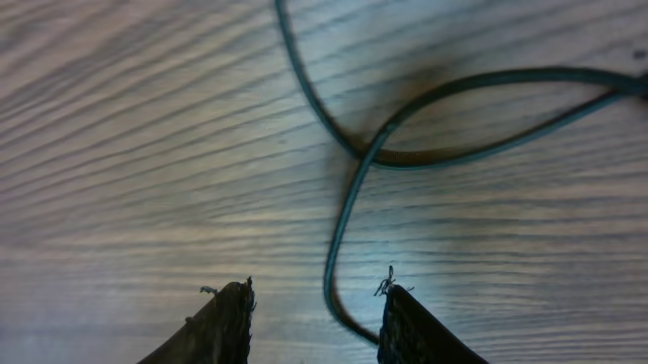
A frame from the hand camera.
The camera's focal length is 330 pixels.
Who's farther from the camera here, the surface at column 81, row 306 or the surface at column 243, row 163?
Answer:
surface at column 81, row 306
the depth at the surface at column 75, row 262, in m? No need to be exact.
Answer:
0.22
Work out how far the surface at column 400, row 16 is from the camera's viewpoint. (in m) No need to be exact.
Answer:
0.13
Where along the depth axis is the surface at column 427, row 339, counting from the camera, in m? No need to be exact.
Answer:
0.06
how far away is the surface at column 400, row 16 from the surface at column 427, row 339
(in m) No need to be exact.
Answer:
0.12
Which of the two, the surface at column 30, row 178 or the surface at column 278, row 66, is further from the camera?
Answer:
surface at column 30, row 178
